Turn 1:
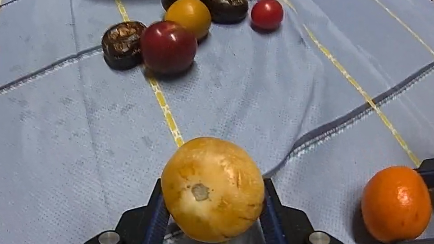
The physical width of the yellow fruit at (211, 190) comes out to 3.9 centimeters.
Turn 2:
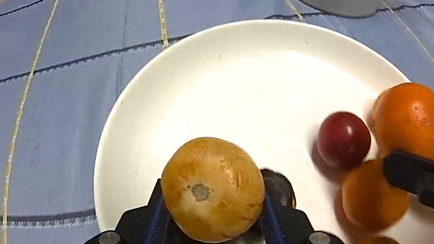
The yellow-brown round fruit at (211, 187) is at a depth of 9.8 centimeters.
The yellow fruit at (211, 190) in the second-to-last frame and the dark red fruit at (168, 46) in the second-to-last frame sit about 11.3 centimeters from each other.
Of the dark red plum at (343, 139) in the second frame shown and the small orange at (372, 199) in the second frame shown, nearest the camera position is the small orange.
